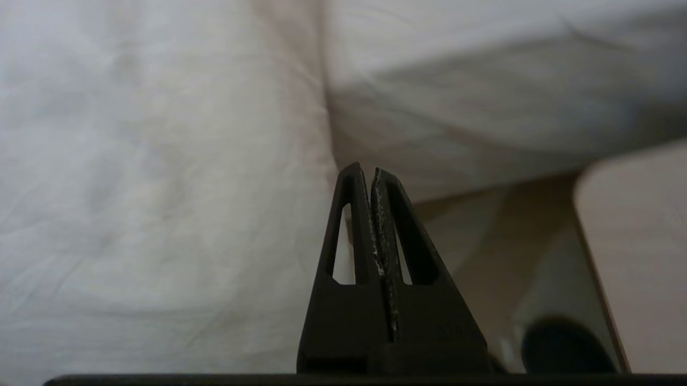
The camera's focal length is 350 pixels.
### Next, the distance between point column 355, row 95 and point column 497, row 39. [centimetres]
7.1 centimetres

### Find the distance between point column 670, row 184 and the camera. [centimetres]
15.1 centimetres

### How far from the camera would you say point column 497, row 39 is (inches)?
6.0 inches

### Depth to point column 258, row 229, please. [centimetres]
14.5 centimetres

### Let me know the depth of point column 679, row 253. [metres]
0.148 metres

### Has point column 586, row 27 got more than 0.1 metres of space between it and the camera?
Yep

